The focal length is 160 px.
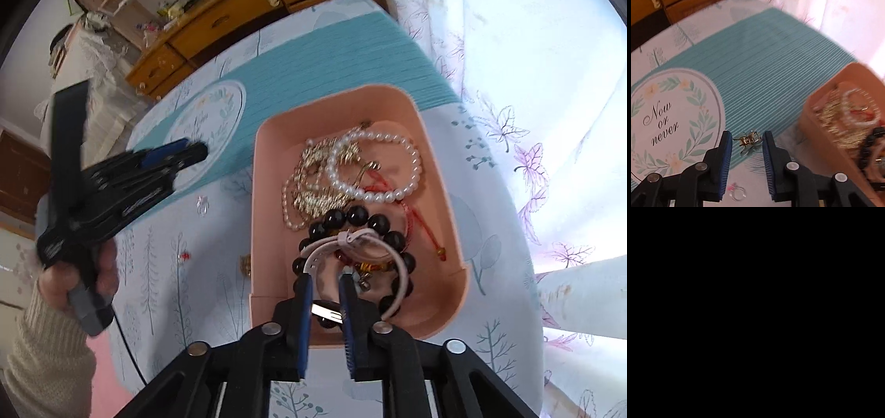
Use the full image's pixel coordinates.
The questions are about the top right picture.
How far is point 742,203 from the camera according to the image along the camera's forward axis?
163 millimetres

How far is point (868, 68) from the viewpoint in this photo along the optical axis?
0.625ft

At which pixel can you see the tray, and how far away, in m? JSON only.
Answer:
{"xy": [851, 75], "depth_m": 0.219}

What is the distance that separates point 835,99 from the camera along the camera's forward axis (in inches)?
8.36

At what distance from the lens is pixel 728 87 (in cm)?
23.7

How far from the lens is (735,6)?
0.35 m

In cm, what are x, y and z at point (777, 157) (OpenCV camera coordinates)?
(1.2, 3.3, 9.4)

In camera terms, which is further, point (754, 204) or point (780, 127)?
point (780, 127)

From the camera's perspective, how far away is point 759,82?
0.24 m

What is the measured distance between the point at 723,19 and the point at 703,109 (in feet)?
0.72

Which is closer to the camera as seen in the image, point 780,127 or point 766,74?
point 780,127

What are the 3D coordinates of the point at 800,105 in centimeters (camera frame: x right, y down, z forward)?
(5.9, 0.3, 22.0)

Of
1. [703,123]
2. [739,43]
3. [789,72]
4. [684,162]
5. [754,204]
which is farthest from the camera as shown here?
[739,43]

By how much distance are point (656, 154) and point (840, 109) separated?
26.5 cm

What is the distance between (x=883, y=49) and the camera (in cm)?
31.2

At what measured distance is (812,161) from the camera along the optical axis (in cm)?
18.3

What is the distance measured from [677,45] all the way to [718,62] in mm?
113

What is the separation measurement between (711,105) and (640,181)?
162mm
